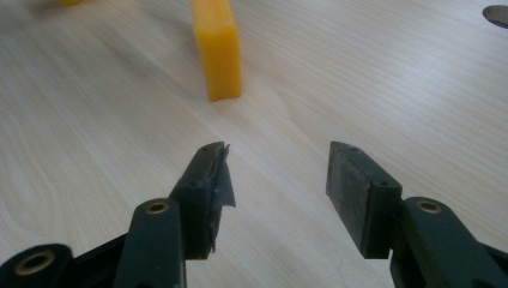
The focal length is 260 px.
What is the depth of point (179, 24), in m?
0.30
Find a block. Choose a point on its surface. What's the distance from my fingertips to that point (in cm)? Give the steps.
Where the fingertips would meet: at (274, 159), depth: about 11.2 cm
Block: at (218, 48), depth: about 19.3 cm
Forward = object depth - fingertip depth = 19.3 - 11.2 = 8.1 cm
Right of the fingertips: about -3.5 cm
Down from the fingertips: about -7.7 cm
Straight-line distance = sqrt(forward^2 + right^2 + down^2) = sqrt(8.1^2 + (-3.5)^2 + (-7.7)^2) = 11.7 cm
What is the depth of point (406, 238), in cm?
6.3
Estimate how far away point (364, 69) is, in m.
0.25
